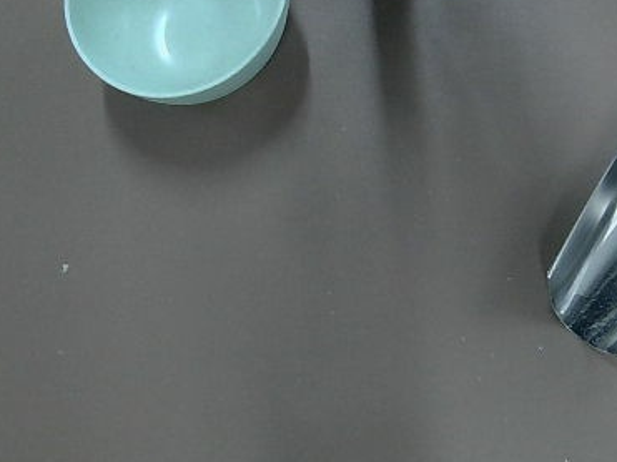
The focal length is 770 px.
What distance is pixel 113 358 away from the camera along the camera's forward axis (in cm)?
47.8

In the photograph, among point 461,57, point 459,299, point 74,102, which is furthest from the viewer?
point 74,102

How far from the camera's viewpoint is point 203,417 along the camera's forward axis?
1.505 feet

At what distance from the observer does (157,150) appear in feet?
1.638

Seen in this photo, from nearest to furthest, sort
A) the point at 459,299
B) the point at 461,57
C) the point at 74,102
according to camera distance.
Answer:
the point at 459,299, the point at 461,57, the point at 74,102

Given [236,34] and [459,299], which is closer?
[459,299]

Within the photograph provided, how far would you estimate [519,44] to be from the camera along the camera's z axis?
46.2 centimetres

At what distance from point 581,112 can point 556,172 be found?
39 mm

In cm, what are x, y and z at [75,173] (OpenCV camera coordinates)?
(-14.9, -3.7, 50.8)

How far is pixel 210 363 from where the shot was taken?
1.524ft

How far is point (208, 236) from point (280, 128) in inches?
3.17

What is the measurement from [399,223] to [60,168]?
22.4 centimetres

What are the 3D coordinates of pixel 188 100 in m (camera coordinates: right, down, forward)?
(-0.069, -0.076, 0.456)

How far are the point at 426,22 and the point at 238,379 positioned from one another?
24.7 centimetres

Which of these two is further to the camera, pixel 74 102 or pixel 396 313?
pixel 74 102

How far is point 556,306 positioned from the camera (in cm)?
41.6

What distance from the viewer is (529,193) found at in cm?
44.3

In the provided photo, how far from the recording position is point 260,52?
44.3 cm

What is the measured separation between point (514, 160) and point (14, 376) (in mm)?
335

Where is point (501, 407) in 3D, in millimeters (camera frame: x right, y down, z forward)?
(109, 100, 423)

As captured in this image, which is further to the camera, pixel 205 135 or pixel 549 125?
pixel 205 135

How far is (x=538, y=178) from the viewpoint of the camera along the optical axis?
44.4 cm

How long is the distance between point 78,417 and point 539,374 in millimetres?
277
